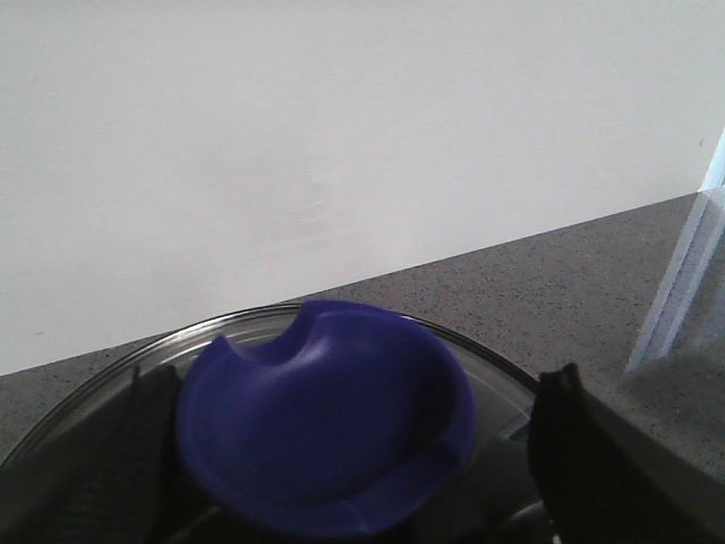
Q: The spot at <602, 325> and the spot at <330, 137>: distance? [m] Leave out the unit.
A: 0.255
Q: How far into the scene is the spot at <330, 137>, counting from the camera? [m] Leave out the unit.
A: 0.394
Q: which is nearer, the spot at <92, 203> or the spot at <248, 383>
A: spot at <248, 383>
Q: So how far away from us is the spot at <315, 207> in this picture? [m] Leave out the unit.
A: 0.418
